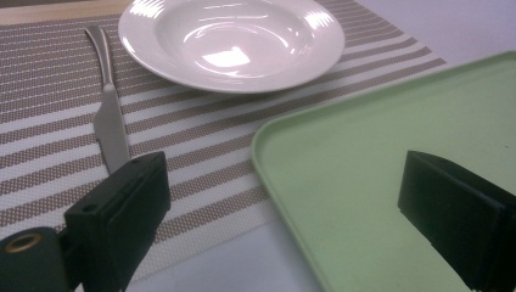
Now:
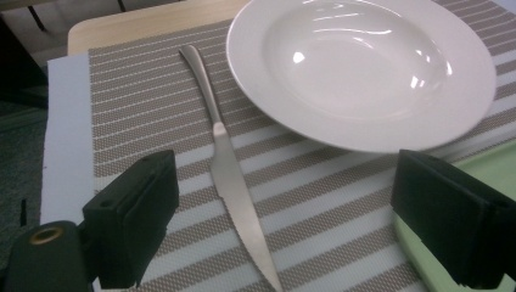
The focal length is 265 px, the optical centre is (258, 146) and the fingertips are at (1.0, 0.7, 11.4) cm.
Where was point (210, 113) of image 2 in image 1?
[103, 78]
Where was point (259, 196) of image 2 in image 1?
[137, 140]
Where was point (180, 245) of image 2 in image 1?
[48, 179]
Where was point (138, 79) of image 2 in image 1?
[38, 51]
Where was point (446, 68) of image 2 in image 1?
[310, 37]
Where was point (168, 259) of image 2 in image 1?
[32, 191]
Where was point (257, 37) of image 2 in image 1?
[152, 17]
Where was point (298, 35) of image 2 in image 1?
[192, 21]
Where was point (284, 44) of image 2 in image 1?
[179, 28]
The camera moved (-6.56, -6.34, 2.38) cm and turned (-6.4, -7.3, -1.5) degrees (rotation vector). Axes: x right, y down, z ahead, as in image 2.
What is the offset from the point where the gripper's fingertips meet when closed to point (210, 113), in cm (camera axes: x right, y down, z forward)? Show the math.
Same point in image 1: (103, 78)
Lens distortion: small
With the camera's turn undone = (103, 78) rotated by (6.4, 7.3, 1.5) degrees = (143, 47)
Parallax in x = 143 − 210 = -67 px
Pixels from centre = 143 − 258 = -115 px
Depth = (focal length × move right − pixels from centre × move ahead) ÷ parallax = (265 × (-6.56) − (-115) × 2.38) ÷ (-67) = (-1738.4 − (-273.7)) ÷ (-67) = -1464.7 ÷ (-67) = 21.9 cm
Right of the camera = (x − centre x) × depth ÷ focal length = (210 − 258) × 21.9 ÷ 265 = -4.0 cm
Down from the camera = (y − centre y) × depth ÷ focal length = (113 − 146) × 21.9 ÷ 265 = -2.7 cm
Offset = (right, down, depth) − fingertips = (-4.0, -2.7, 21.9) − (1.0, 0.7, 11.4) = (-5.0, -3.4, 10.5) cm
If I closed now, would that point be between the fingertips? no
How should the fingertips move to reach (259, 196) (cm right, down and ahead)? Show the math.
Same point in image 1: (137, 140)
Lens distortion: small
With the camera's turn undone = (137, 140) rotated by (6.4, 7.3, 1.5) degrees = (175, 109)
Parallax in y = 109 − 196 = -87 px
Pixels from centre = 109 − 146 = -37 px
Depth = (focal length × move down − pixels from centre × move ahead) ÷ parallax = (265 × (-6.34) − (-37) × 2.38) ÷ (-87) = (-1680.1 − (-88.06)) ÷ (-87) = -1592.04 ÷ (-87) = 18.3 cm
Right of the camera = (x − centre x) × depth ÷ focal length = (259 − 258) × 18.3 ÷ 265 = 0.1 cm
Down from the camera = (y − centre y) × depth ÷ focal length = (196 − 146) × 18.3 ÷ 265 = 3.5 cm
Offset = (right, down, depth) − fingertips = (0.1, 3.5, 18.3) − (1.0, 0.7, 11.4) = (-0.9, 2.8, 6.9) cm
If I closed now, would that point be between the fingertips? no
